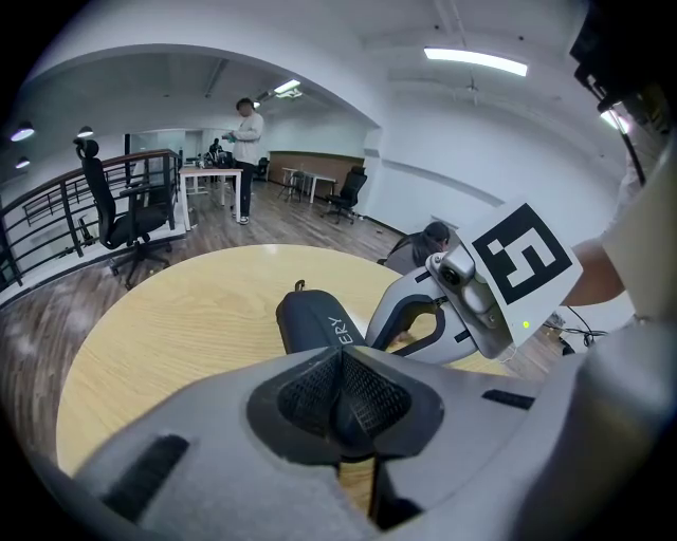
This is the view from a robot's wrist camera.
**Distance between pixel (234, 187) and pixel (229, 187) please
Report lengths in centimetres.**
About 168.8 cm apart.

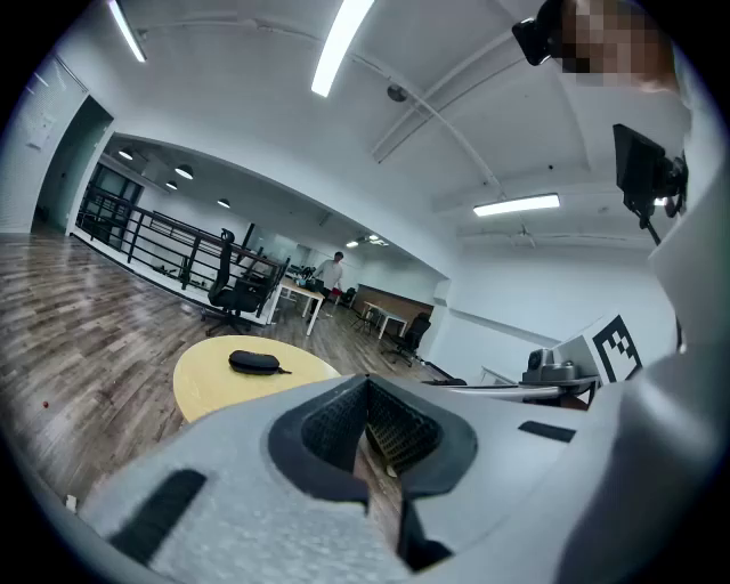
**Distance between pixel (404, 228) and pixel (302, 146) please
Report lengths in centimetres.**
About 231.8 cm apart.

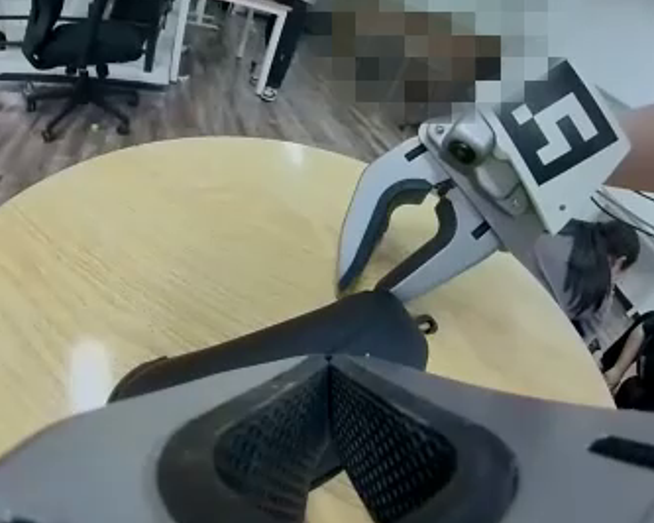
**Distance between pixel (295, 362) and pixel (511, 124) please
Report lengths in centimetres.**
About 16.5 cm apart.

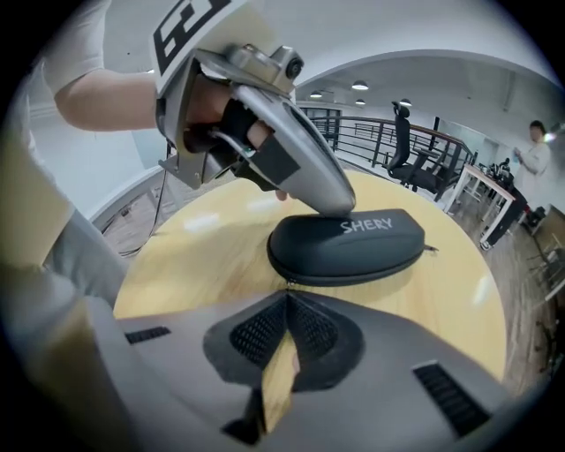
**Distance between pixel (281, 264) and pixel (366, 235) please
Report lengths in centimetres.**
About 7.2 cm apart.

